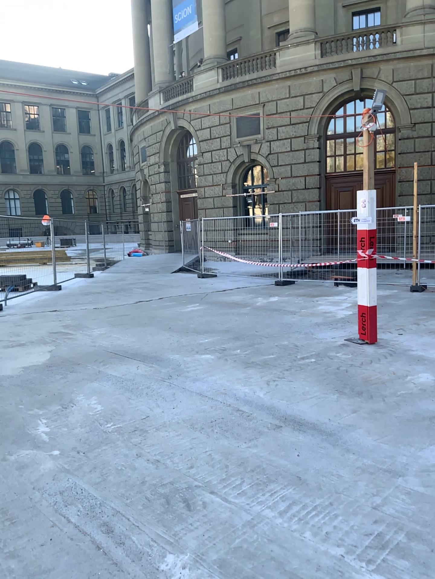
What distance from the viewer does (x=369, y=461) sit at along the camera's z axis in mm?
3225

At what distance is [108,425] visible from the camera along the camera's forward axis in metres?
3.88

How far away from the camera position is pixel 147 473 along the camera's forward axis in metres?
3.13

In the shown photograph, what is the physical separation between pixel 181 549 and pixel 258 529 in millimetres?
422

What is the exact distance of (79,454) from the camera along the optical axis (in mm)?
3393

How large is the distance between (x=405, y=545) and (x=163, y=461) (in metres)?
1.58

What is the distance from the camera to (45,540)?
2465 mm

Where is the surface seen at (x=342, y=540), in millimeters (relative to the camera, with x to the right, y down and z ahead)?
(633, 1301, 2430)

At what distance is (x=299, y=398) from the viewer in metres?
4.41

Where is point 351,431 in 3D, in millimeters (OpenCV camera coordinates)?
(1029, 1139, 3680)

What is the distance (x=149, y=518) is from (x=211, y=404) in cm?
170

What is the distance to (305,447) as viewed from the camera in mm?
3434

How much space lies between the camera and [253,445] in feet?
11.4

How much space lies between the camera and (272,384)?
478 centimetres

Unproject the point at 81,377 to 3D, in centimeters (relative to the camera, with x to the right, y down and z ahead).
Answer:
(-139, 98, 497)
